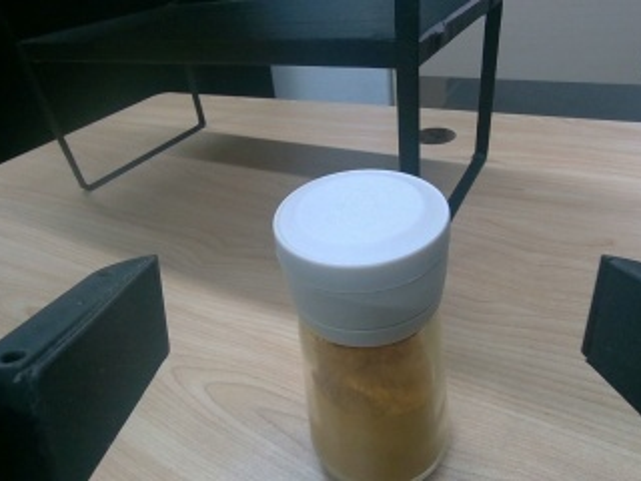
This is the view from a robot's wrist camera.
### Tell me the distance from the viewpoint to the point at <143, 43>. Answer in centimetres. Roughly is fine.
37 centimetres.

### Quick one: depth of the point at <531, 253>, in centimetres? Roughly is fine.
36 centimetres.

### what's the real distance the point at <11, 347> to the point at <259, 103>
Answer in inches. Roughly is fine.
32 inches.

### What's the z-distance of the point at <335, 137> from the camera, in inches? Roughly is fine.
25 inches.

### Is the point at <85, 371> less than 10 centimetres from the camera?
Yes.

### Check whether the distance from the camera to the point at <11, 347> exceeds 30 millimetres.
Yes.

